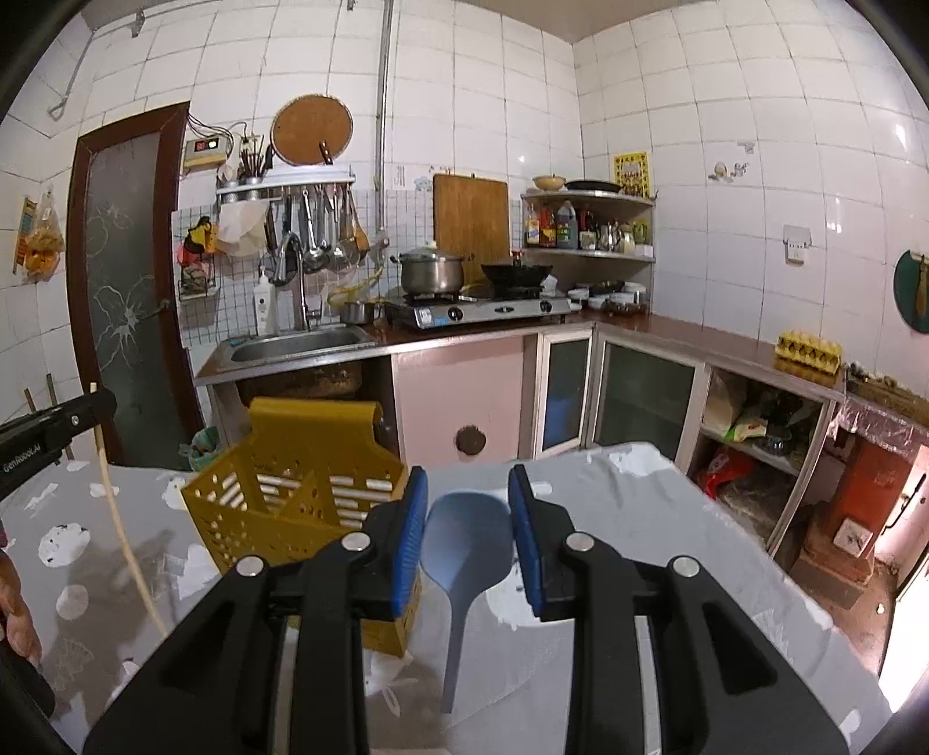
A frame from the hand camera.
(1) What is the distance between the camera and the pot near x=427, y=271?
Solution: Approximately 1.258 m.
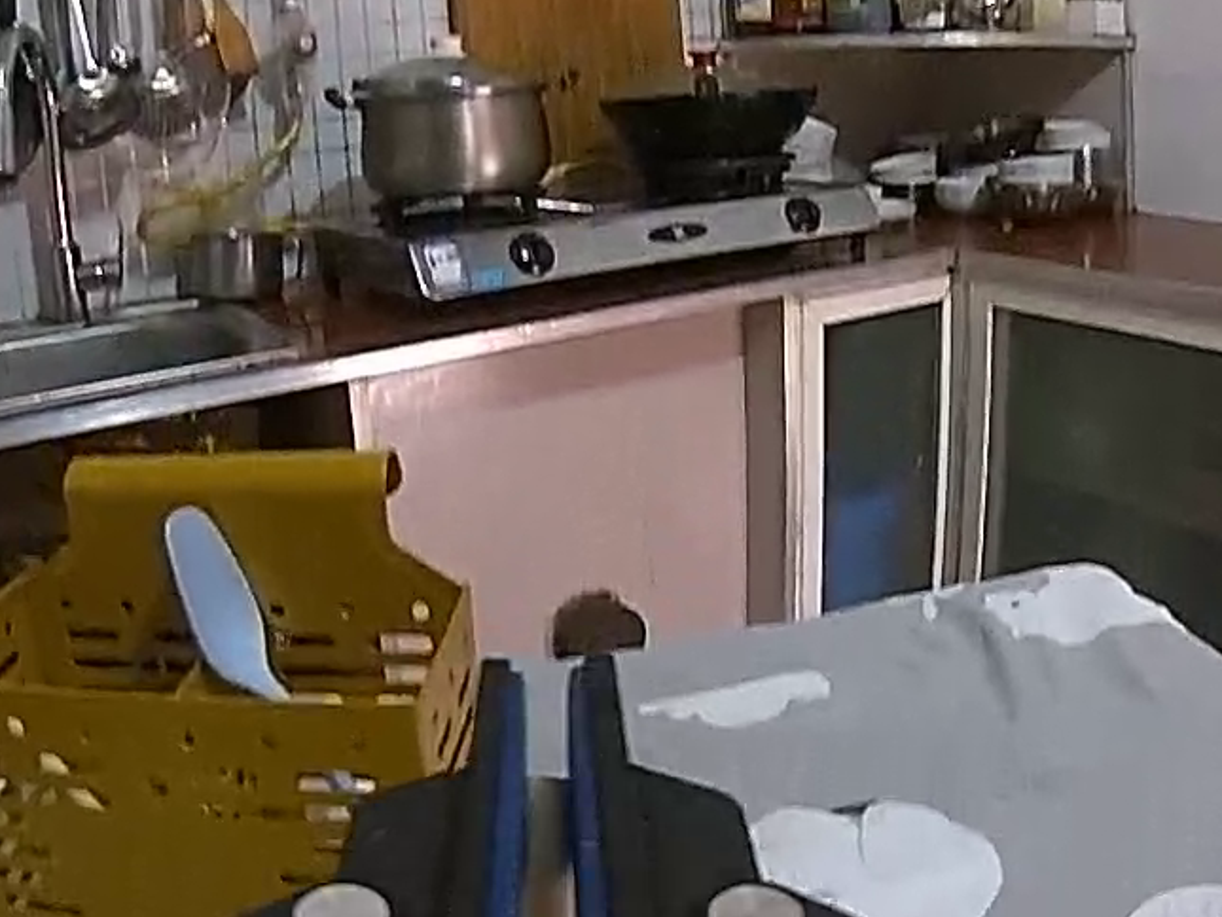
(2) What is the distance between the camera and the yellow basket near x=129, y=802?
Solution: Approximately 0.278 m.
